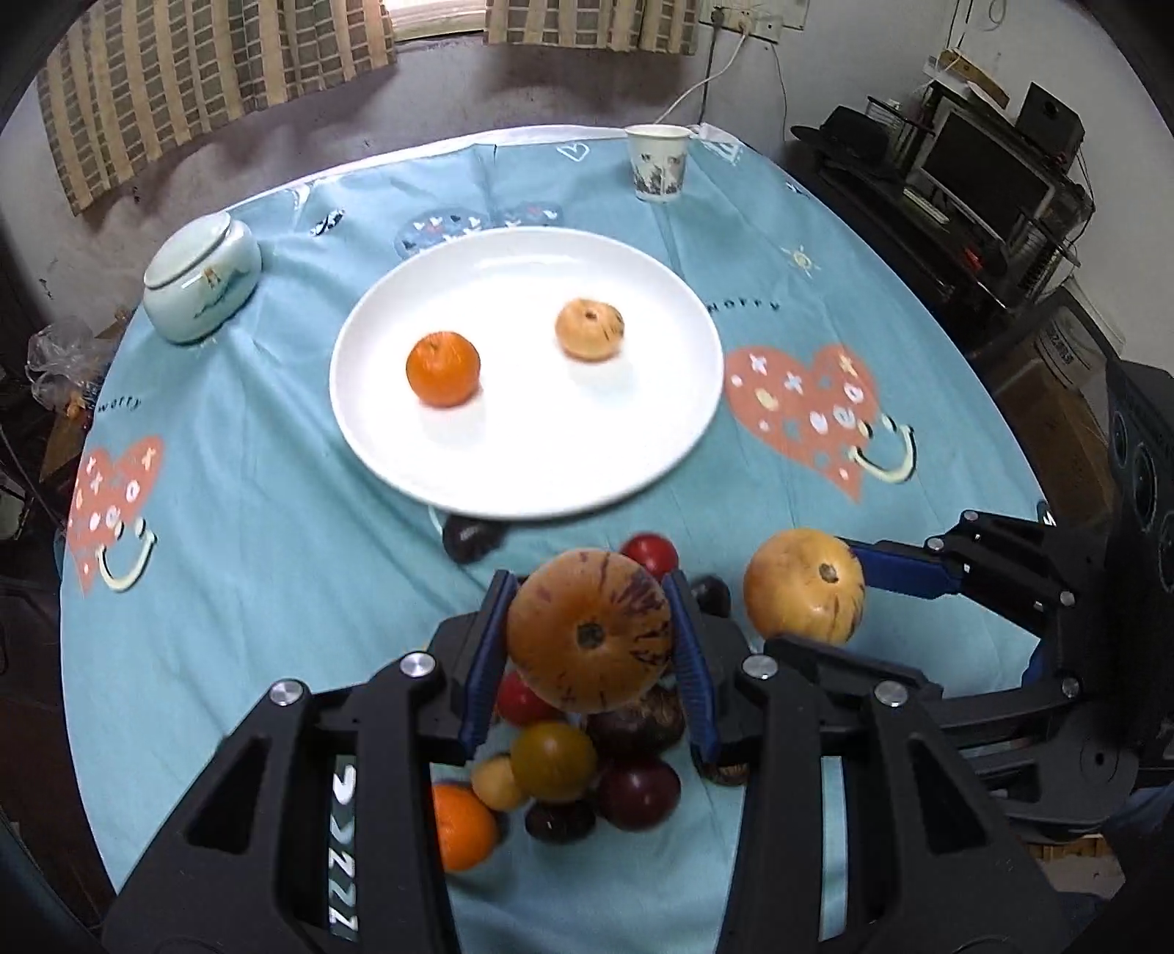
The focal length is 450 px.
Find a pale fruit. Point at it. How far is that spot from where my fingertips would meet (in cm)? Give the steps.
Where the fingertips would meet: at (586, 582), depth ≈ 13.1 cm
Pale fruit: at (588, 330), depth ≈ 27.9 cm
Ahead = object depth - fingertip depth = 27.9 - 13.1 = 14.8 cm
Right of the fingertips ≈ 0.1 cm
Down from the fingertips ≈ -12.1 cm
Straight-line distance = sqrt(ahead^2 + right^2 + down^2) = sqrt(14.8^2 + 0.1^2 + (-12.1)^2) = 19.1 cm
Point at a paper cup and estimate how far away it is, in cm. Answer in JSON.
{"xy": [658, 162], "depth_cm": 39.1}
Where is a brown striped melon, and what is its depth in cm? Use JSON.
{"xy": [588, 632], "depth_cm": 9.4}
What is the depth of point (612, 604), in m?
0.096
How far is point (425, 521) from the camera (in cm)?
24.1
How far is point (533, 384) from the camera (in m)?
0.289
